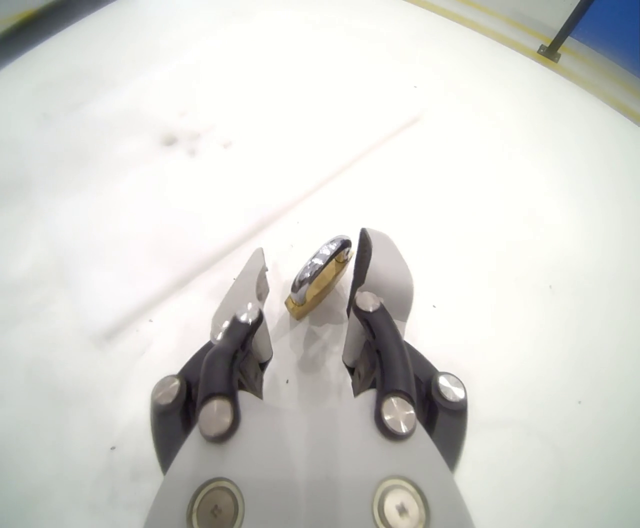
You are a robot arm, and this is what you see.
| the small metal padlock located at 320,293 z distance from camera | 137 mm. |
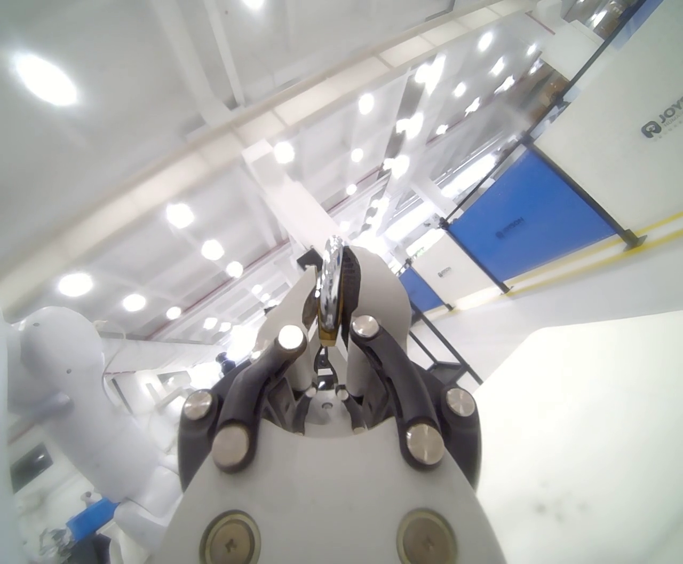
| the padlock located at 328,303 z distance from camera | 109 mm. |
